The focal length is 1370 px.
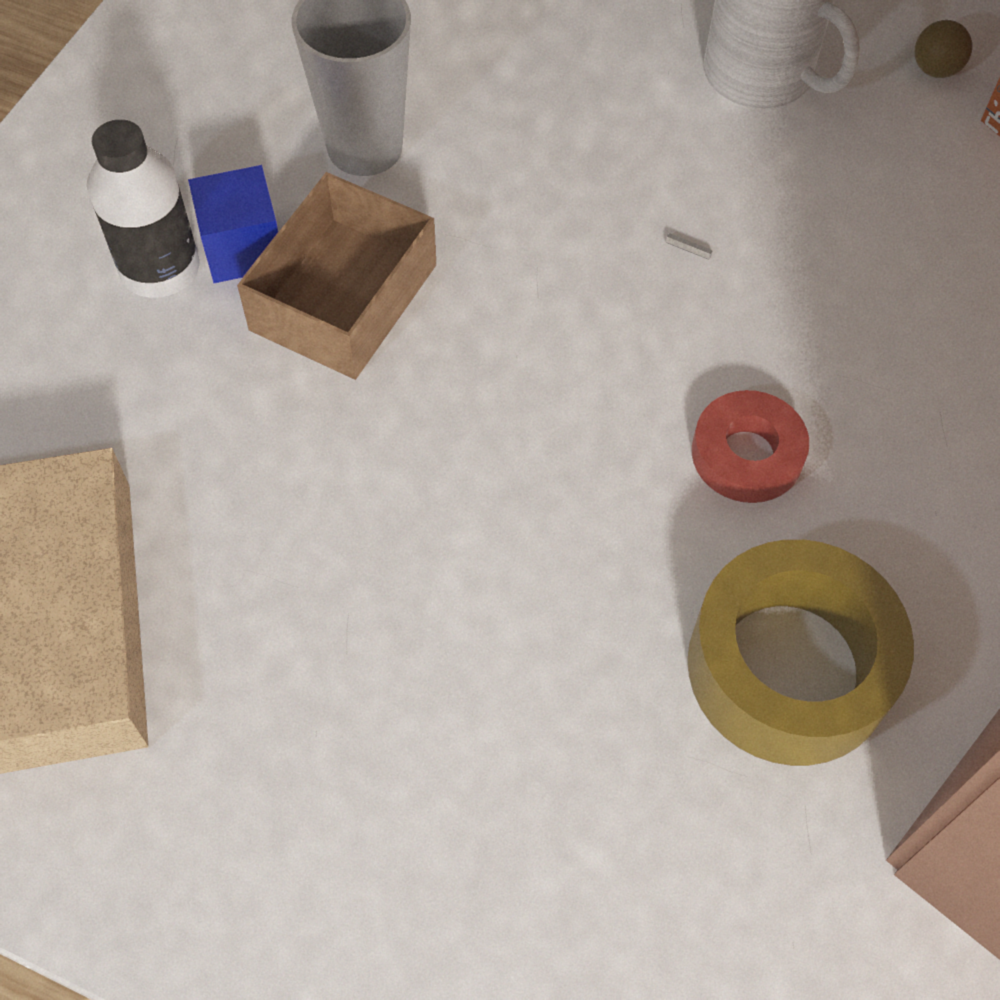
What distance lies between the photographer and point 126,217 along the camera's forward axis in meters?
0.823

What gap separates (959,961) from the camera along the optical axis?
2.286 feet

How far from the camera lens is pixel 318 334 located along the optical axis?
2.751 ft

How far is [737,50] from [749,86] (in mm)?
30

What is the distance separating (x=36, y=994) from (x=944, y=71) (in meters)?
1.101

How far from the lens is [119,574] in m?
0.746

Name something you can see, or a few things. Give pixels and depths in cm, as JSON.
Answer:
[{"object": "cup", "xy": [356, 86], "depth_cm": 85.9}]

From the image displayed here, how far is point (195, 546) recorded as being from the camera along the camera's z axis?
2.643ft

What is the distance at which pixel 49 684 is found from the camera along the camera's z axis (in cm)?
71.5

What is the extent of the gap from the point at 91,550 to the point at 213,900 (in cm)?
20.0

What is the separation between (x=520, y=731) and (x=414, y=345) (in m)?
0.266

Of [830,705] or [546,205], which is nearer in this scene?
[830,705]

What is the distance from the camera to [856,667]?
0.771m

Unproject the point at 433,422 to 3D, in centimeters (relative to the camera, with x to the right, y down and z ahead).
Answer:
(-4.1, -4.8, 84.9)

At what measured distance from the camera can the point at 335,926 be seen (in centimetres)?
70.2

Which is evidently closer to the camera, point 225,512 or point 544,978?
point 544,978

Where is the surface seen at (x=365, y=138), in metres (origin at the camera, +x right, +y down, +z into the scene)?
(-0.089, -0.240, 0.907)

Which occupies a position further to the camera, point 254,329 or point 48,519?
point 254,329
